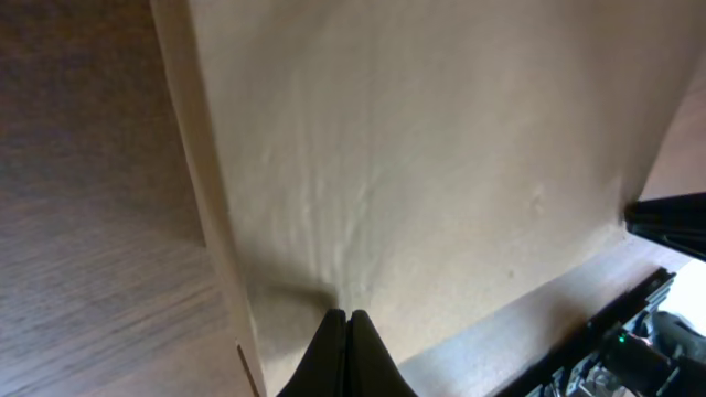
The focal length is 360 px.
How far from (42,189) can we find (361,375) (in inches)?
5.90

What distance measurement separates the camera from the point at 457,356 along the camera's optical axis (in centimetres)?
35.8

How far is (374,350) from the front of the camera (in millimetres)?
69

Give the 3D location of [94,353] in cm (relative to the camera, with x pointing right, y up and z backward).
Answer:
(-12.7, -7.5, -17.3)

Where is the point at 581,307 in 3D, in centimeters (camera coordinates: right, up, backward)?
(30.9, -14.6, -48.3)

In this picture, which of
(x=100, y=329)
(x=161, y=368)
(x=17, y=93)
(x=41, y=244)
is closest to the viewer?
(x=17, y=93)

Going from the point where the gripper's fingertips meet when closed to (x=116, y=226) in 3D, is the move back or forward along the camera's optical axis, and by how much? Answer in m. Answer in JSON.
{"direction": "forward", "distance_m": 0.062}

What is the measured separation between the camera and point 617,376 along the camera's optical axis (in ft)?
1.675

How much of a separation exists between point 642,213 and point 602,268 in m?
0.363

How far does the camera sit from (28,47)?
0.122m

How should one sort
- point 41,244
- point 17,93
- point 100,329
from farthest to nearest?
point 100,329, point 41,244, point 17,93

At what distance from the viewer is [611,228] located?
0.554 ft

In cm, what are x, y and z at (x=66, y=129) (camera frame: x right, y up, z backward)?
(-11.0, 2.7, -13.6)

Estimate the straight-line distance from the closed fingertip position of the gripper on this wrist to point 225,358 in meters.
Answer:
0.155

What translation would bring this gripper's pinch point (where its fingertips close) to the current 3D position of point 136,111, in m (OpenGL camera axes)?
(-0.088, 0.069, -0.049)

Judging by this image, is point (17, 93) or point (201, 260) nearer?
point (17, 93)

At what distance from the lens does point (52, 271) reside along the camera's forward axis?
151mm

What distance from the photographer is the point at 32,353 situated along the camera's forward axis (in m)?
0.159

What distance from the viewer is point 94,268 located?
159mm

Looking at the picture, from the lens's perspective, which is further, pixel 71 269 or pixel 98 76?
pixel 71 269

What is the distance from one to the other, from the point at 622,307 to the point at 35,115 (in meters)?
0.726

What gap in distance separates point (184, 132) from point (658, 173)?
52.7cm

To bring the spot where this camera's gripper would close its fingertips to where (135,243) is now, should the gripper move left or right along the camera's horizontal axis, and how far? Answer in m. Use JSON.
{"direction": "left", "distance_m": 0.100}

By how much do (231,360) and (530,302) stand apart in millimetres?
323

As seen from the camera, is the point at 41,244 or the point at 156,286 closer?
the point at 41,244

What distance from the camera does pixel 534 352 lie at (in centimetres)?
45.9

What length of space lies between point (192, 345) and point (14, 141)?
0.423 feet
